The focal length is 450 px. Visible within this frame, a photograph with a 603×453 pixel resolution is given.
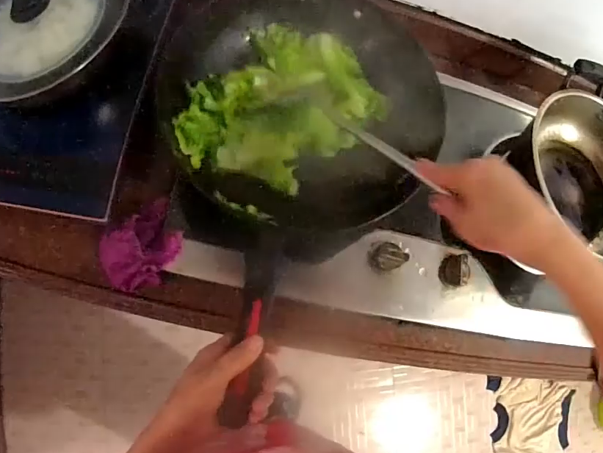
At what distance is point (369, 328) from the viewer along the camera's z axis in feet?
2.047

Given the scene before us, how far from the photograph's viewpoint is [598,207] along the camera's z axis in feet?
2.087

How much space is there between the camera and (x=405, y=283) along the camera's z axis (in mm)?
616

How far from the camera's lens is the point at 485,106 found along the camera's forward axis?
0.759 metres

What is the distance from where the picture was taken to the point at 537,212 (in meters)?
0.296

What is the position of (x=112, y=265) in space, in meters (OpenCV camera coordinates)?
(-0.245, 0.049, 0.551)

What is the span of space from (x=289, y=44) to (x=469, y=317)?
0.463 m

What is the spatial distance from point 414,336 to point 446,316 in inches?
2.15

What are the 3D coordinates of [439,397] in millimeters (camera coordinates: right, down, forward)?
(445, 555, 1349)

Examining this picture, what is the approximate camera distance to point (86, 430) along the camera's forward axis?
1180 mm

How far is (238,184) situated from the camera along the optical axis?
54.4 cm

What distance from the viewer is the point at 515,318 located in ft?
2.054

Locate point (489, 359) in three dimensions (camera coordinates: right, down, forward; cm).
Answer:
(29.3, 20.8, 64.3)

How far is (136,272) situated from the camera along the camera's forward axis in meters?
0.551
